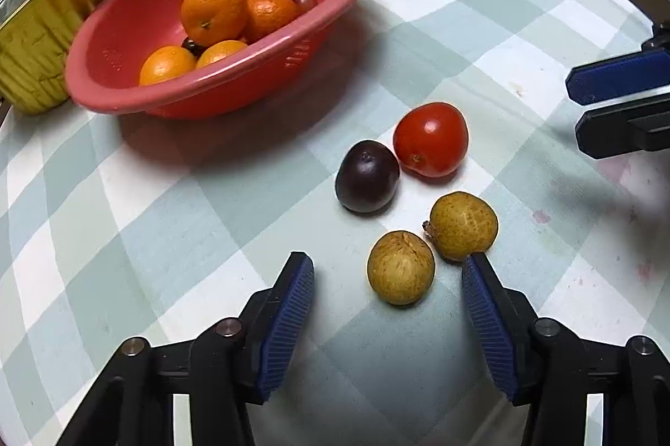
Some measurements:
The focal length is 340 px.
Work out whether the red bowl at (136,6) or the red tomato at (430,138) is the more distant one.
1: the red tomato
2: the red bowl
2
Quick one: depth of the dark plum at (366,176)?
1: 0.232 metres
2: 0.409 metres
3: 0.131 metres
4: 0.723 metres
3
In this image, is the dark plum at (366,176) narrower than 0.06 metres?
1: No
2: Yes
2
